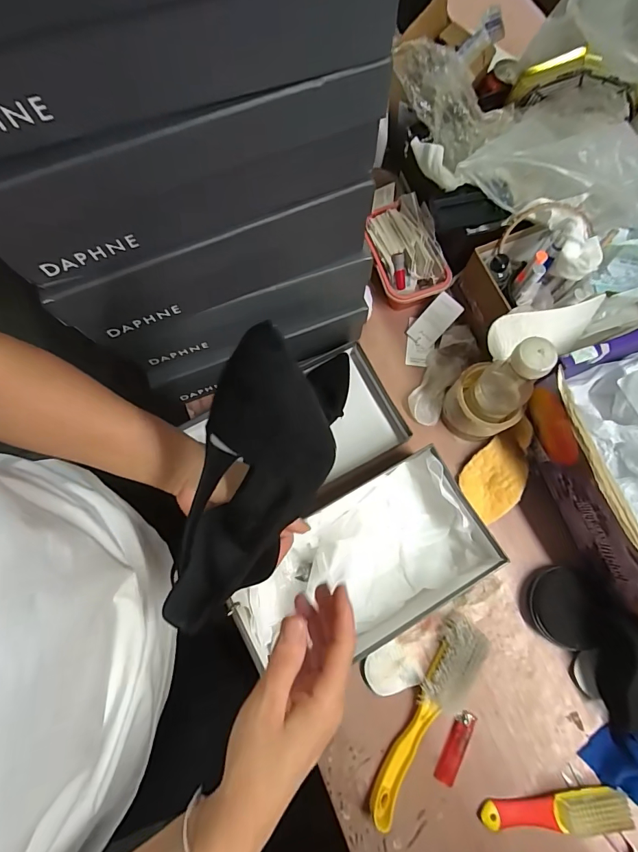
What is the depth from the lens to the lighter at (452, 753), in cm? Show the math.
Edge pixels: (467, 711), (441, 783)
Real size across the line of sight ≈ 9.0 cm
Size in the image = √((467 − 441)² + (783 − 711)²) = 77 px
Focal length ≈ 400 px
Distance from the camera = focal length × real size / size in the image = 400 × 9.0 / 77 = 46.8 cm
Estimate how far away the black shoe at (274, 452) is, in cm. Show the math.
Edge pixels: (266, 322), (192, 632)
Real size across the line of sight ≈ 20.5 cm
Size in the image = √((266 − 192)² + (632 − 322)²) = 319 px
Distance from the camera = focal length × real size / size in the image = 400 × 20.5 / 319 = 25.7 cm
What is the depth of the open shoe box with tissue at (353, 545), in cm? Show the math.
Edge pixels: (249, 652), (469, 506)
Real size across the line of sight ≈ 32.1 cm
Size in the image = √((469 − 249)² + (652 − 506)²) = 264 px
Distance from the camera = focal length × real size / size in the image = 400 × 32.1 / 264 = 48.6 cm
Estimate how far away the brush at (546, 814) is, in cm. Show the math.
Edge pixels: (481, 823), (629, 805)
Real size across the line of sight ≈ 16.3 cm
Size in the image = √((629 − 481)² + (823 − 805)²) = 149 px
Distance from the camera = focal length × real size / size in the image = 400 × 16.3 / 149 = 43.8 cm
